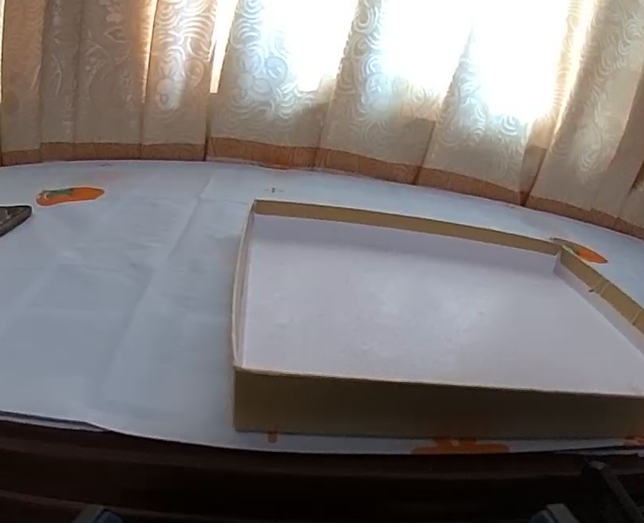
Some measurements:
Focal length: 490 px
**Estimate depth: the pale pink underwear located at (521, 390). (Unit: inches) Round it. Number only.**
Not in frame.

**The tray located at (458, 405) from point (415, 454), distance? (Unit: inches) Round it. Number only.**
1

**the depth at point (290, 123)? (Unit: inches) Round it. Number only.**
26

**What is the distance between the camera and point (480, 277)? (Unit: inches) Round it. Number only.**
15

